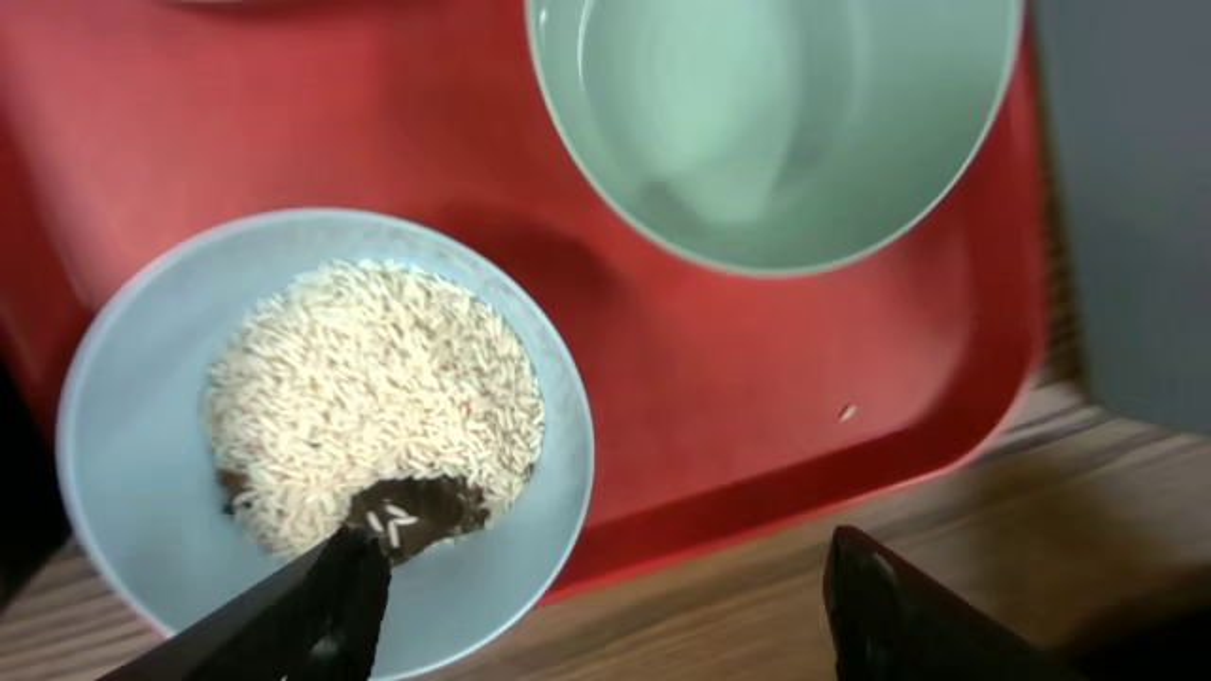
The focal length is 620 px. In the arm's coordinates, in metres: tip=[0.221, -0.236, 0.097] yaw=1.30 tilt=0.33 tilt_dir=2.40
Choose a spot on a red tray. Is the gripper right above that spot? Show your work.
Red tray: at (203, 116)
Where the gripper would land: (565, 432)
Error right in the picture ≈ -0.095 m
Error up in the picture ≈ 0.081 m
Picture right, in the arm's axes = (cos(yaw), sin(yaw)) = (cos(1.30), sin(1.30)) = (0.267, 0.964)
Picture up, in the arm's axes = (-sin(yaw), cos(yaw)) = (-0.964, 0.267)
Move = error right × picture right + error up × picture up = -0.095 × (0.267, 0.964) + 0.081 × (-0.964, 0.267) = (-0.103, -0.070) m
Goal = tip + move = (0.221, -0.236) + (-0.103, -0.070) = (0.118, -0.306) m
Distance to move = √((-0.103)² + (-0.070)²) = 0.125 m
Lined up (within 0.02 m)? 0.125 ≥ 0.02, so no
